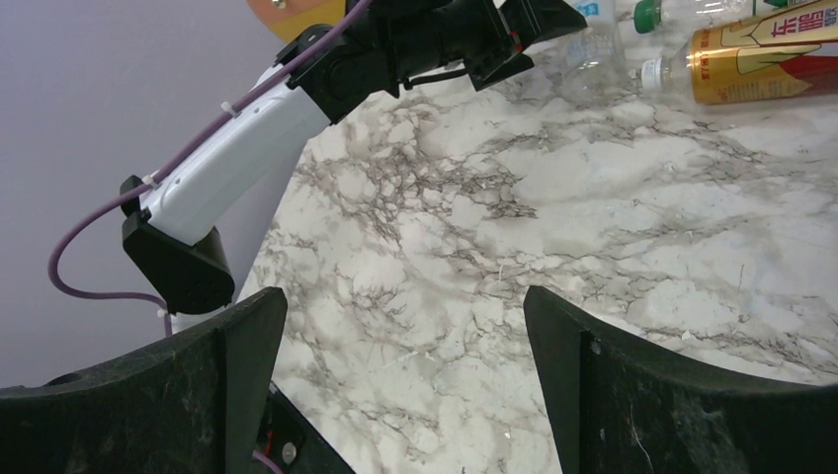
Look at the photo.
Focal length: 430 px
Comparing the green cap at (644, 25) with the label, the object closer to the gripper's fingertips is the label.
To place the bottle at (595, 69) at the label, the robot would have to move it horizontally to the right in the image.
